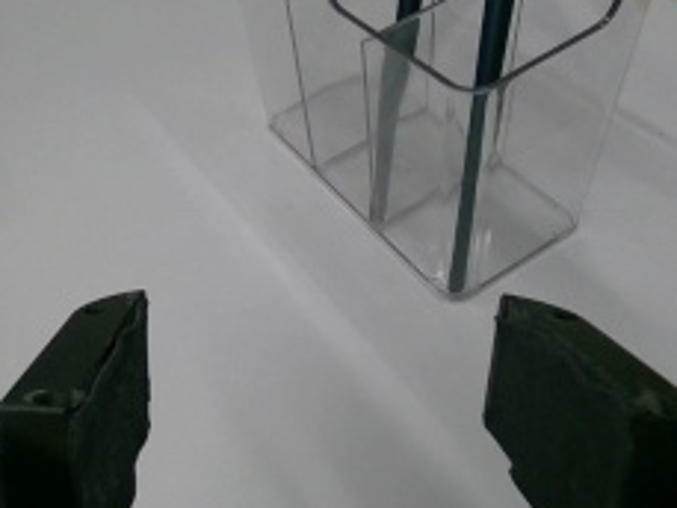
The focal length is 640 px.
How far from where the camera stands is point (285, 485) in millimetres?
186

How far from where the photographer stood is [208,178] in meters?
0.27

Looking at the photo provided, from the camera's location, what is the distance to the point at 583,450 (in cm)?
7.7

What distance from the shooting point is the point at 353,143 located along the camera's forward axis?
0.722 ft

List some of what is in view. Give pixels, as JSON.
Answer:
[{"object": "clear plastic holder", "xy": [436, 98]}]

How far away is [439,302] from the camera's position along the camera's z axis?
0.22 metres

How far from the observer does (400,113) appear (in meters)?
0.18

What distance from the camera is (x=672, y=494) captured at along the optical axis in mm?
71

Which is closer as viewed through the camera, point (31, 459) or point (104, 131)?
point (31, 459)

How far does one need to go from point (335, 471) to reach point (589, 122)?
0.407ft

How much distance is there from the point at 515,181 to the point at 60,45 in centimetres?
28.6

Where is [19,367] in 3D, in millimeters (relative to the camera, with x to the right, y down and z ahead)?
(-117, 42, 221)

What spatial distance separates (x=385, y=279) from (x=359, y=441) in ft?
0.20

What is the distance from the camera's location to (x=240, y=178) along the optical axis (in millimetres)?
272

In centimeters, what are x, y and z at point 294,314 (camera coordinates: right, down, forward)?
(-1.6, 2.1, 22.4)

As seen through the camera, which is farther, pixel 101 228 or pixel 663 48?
pixel 663 48

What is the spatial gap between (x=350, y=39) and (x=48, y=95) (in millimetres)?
212

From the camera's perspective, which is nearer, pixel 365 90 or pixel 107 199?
pixel 365 90
